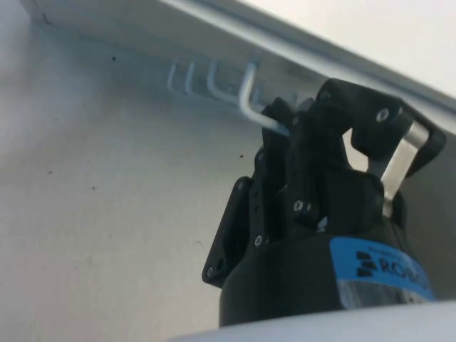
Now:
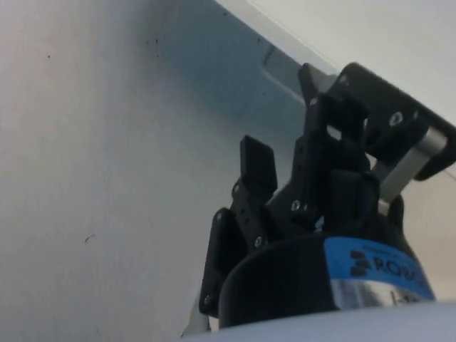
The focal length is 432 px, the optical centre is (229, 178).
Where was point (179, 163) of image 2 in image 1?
[35, 326]
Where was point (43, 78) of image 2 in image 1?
out of view
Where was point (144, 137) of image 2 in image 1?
out of view
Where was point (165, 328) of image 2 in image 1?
out of view
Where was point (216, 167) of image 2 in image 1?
[77, 317]
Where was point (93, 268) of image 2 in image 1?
out of view
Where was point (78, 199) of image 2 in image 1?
out of view
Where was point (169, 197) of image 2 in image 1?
out of view
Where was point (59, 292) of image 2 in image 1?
out of view
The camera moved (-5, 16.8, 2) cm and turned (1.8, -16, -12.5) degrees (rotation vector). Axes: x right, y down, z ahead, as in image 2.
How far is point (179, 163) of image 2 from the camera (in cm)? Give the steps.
Same point in image 1: (35, 326)
Lens distortion: small
With the camera's turn undone = (35, 326) rotated by (-1.8, 16, 12.5) degrees = (139, 298)
Parallax in y = 298 - 163 = 135 px
Pixels from centre = 298 - 178 = 120 px
Depth = (focal length * move down - pixels from centre * move ahead) / parallax = (432 * 16.8 - 120 * 2) / 135 = (7257.6 - 240) / 135 = 7017.6 / 135 = 52.0 cm
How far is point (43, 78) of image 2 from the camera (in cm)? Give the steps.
Same point in image 1: out of view, so can't triangulate
Depth ~ 50.7 cm
